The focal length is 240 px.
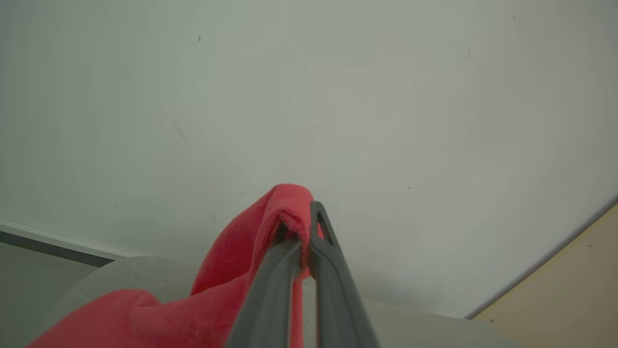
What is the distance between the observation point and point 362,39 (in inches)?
14.80

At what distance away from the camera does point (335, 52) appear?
0.38 m

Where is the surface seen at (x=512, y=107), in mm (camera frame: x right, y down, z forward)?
(413, -172, 458)

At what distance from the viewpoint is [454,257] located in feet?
2.26

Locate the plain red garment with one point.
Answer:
(231, 271)

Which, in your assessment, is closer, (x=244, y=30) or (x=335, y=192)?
(x=244, y=30)

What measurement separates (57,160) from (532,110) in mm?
937

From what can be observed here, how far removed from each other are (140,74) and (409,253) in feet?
2.38

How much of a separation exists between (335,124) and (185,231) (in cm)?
41.3

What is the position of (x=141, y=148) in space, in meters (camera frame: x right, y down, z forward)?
(-0.306, -0.081, 0.431)

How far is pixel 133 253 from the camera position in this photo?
55.5cm

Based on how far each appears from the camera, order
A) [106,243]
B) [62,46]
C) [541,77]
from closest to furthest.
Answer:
[62,46] → [541,77] → [106,243]

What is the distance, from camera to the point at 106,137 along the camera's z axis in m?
0.41

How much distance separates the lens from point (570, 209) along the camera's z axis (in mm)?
626

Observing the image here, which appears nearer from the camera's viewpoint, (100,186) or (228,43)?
(228,43)

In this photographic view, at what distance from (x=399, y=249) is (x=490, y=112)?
0.39m

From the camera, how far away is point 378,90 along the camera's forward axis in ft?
1.38

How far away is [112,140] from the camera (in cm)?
41.6
